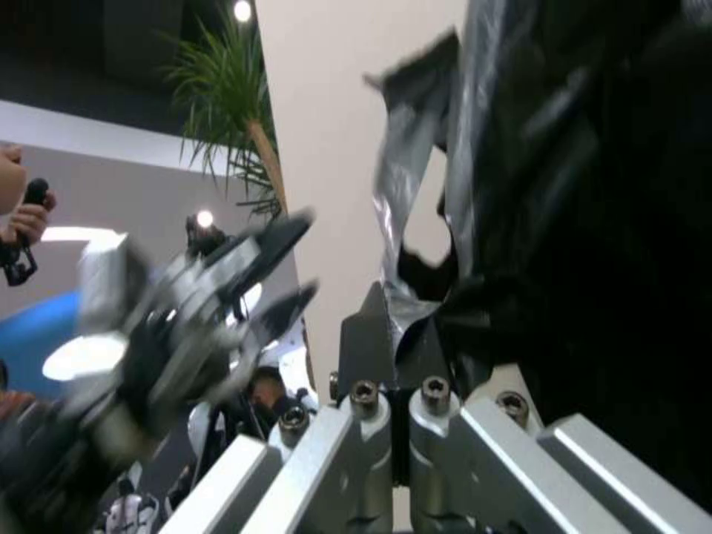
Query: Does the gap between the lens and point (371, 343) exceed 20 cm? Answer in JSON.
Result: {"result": false}
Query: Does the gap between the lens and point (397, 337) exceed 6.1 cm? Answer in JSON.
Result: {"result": true}
